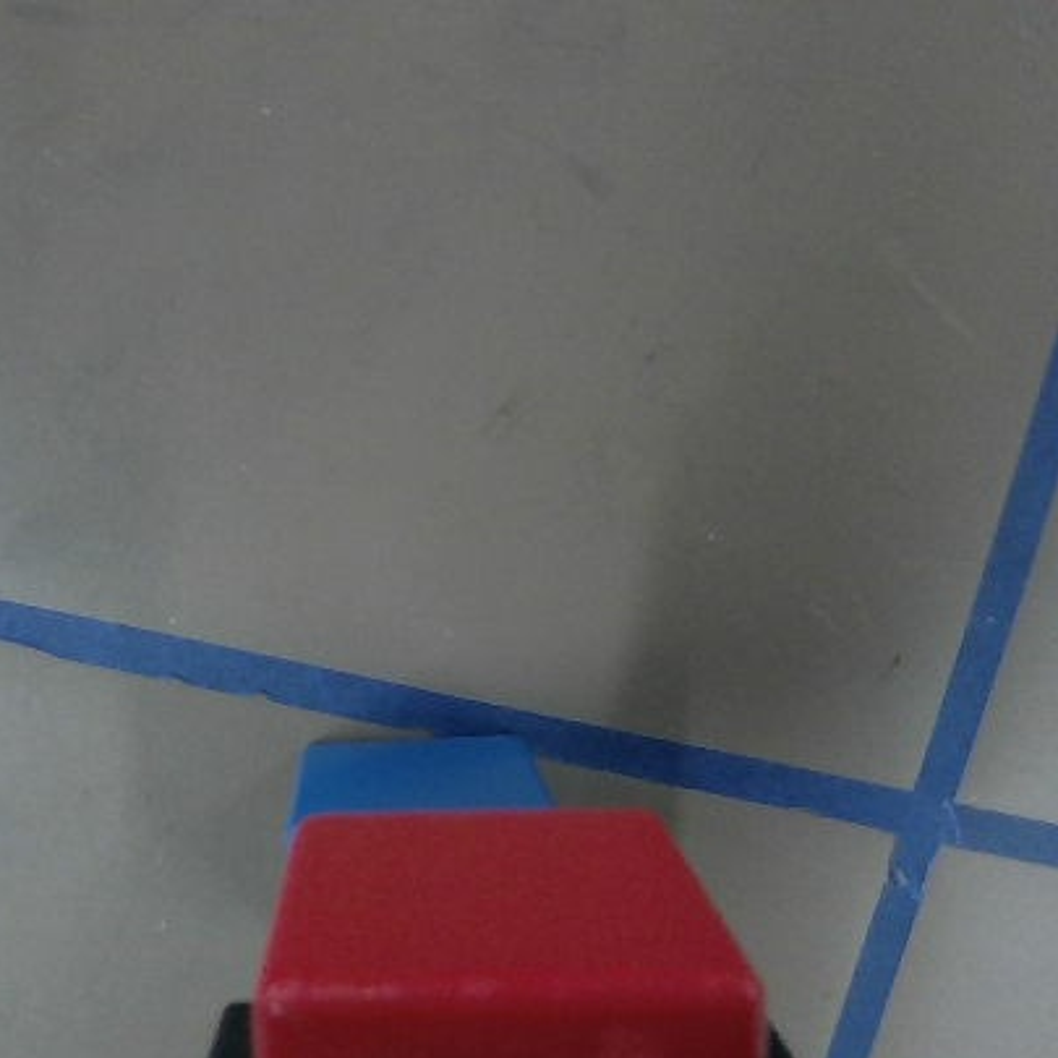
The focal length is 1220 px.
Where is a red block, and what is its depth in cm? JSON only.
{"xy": [510, 1033], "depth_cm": 11.9}
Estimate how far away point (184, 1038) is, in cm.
27.4
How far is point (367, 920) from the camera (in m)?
0.133
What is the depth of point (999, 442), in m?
0.253
